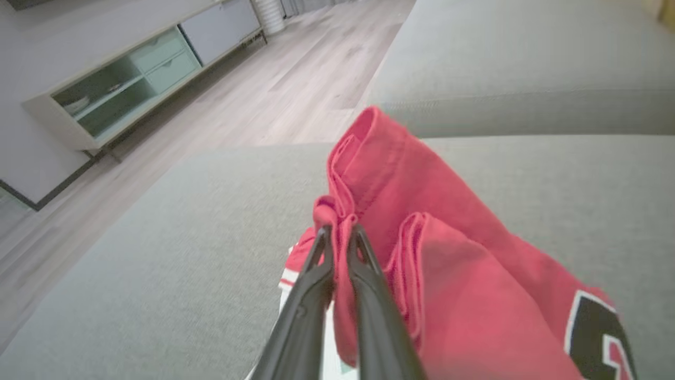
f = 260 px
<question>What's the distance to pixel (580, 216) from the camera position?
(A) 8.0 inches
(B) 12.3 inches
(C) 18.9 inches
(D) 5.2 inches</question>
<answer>A</answer>
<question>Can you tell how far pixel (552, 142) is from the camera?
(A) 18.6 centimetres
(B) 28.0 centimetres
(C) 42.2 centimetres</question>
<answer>B</answer>
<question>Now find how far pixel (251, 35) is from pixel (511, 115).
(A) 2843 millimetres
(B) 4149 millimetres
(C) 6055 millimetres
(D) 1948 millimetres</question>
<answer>A</answer>
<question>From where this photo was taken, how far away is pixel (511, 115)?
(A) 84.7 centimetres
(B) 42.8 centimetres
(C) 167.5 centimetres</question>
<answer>B</answer>
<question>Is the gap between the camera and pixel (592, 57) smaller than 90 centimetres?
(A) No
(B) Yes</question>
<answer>B</answer>
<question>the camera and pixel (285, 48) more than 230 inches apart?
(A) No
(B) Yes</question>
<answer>A</answer>
